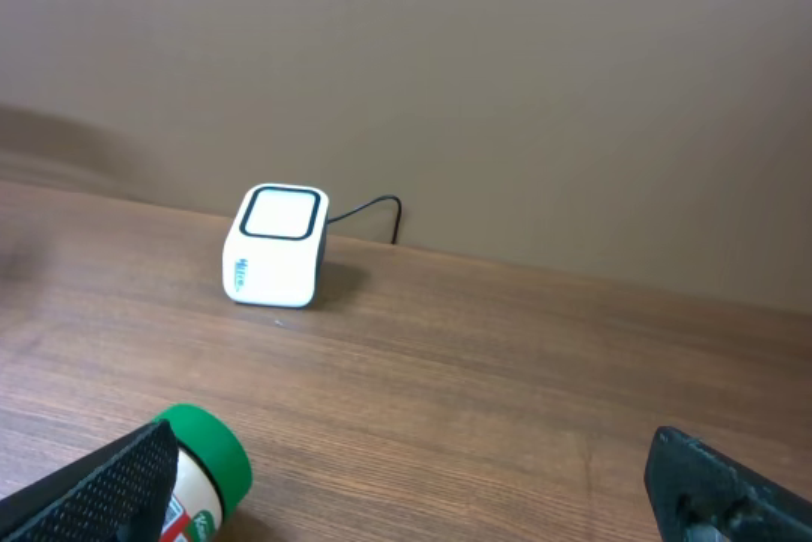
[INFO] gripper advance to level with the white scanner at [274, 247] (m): 0.36
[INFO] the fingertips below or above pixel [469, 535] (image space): above
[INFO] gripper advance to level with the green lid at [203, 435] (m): 0.12
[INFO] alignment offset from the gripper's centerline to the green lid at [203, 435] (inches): left 4 and down 4
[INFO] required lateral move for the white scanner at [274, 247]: left
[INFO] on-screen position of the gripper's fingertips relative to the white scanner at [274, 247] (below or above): below
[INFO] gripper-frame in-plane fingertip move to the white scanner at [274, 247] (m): left 0.13 and down 0.10
